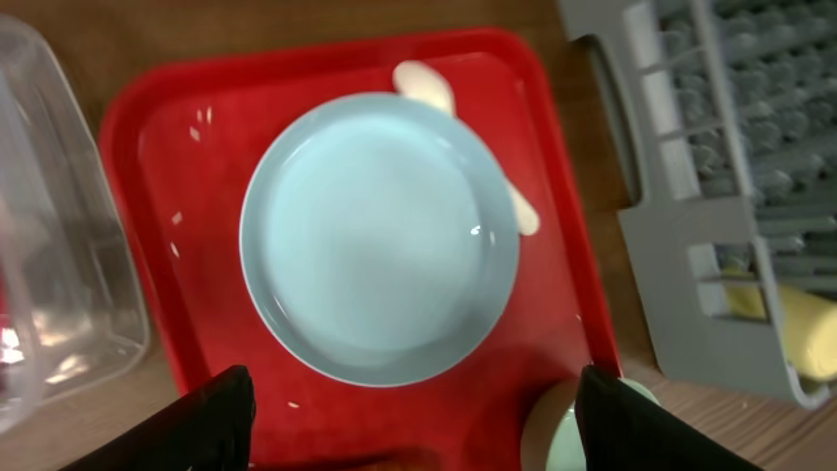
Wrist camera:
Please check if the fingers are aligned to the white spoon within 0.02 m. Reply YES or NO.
NO
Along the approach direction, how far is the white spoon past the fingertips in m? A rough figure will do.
Still 0.24 m.
